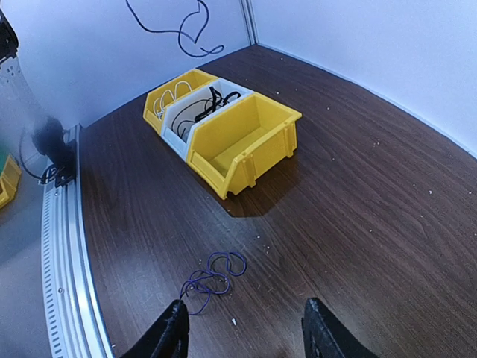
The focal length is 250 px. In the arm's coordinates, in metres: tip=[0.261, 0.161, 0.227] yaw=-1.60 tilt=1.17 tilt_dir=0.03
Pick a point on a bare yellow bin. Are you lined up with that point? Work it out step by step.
Bare yellow bin: at (261, 143)
Going straight down, the gripper lands at: (277, 348)
Gap right in the picture ≈ 0.004 m
Gap up in the picture ≈ 0.265 m
Picture right, in the arm's axes = (cos(yaw), sin(yaw)) = (cos(-1.60), sin(-1.60)) = (-0.029, -1.000)
Picture up, in the arm's axes = (-sin(yaw), cos(yaw)) = (1.000, -0.029)
Move = gap right × picture right + gap up × picture up = 0.004 × (-0.029, -1.000) + 0.265 × (1.000, -0.029) = (0.265, -0.012) m
New position = tip + move = (0.261, 0.161) + (0.265, -0.012) = (0.526, 0.149) m
Length of the move = √(0.265² + (-0.012)²) = 0.265 m
Lined up (within 0.02 m)? 0.265 ≥ 0.02, so no
